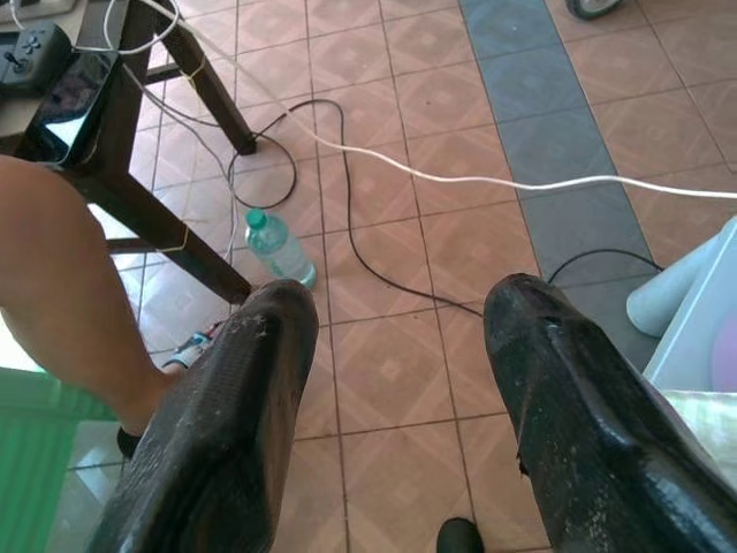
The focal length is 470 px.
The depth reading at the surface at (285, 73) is 111.8 cm.
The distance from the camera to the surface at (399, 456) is 76.2 cm.
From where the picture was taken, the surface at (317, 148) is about 102.3 cm away.
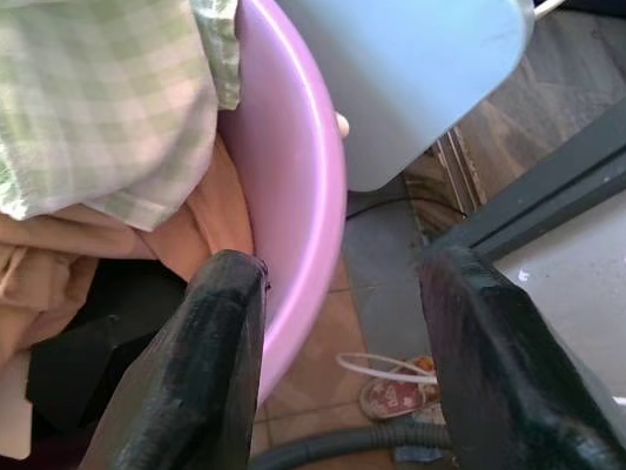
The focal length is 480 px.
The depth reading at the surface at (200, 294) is 7.5 cm.
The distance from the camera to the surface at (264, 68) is 23.7 cm.
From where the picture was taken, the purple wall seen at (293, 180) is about 22.6 cm away.
